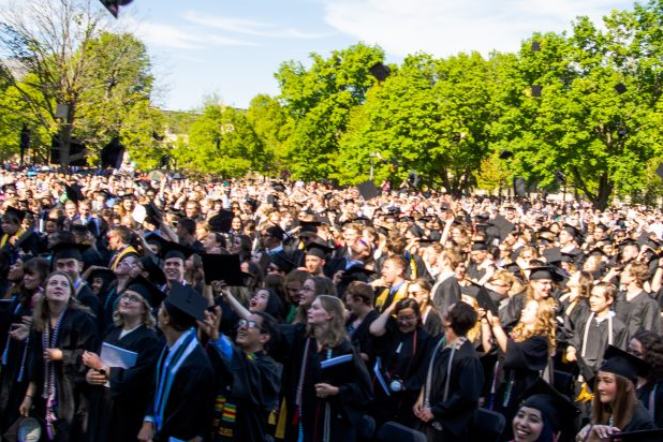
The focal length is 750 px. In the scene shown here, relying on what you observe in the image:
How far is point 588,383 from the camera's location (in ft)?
22.4

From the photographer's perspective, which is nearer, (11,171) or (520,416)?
(520,416)

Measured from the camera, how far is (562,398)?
13.1 feet

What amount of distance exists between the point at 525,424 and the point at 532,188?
48.8 meters

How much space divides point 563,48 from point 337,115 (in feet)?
70.1

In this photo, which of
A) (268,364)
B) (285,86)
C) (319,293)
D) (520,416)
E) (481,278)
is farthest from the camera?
(285,86)

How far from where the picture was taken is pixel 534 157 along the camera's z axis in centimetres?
4368

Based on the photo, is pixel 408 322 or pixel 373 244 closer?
pixel 408 322

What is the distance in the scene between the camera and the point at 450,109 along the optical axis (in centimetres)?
5122

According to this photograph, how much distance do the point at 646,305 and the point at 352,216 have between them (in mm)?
11068

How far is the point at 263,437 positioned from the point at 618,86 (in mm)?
41629

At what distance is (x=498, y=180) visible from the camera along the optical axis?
6402 cm

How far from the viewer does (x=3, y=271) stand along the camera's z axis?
11070mm

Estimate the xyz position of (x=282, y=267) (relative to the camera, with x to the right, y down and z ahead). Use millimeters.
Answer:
(-599, 593, 9676)

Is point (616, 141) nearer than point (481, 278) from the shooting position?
No

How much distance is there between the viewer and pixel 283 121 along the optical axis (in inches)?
2863

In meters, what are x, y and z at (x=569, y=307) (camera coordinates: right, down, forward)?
(3.02, 1.10, 9.24)

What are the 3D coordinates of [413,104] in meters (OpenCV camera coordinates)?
(5.72, -8.03, 51.21)

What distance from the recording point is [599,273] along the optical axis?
1101cm

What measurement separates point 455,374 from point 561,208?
32991 mm

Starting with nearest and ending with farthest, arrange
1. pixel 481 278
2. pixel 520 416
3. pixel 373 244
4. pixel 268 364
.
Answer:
pixel 520 416 → pixel 268 364 → pixel 481 278 → pixel 373 244

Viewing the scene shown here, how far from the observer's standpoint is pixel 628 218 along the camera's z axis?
31422mm

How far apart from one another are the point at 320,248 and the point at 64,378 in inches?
135
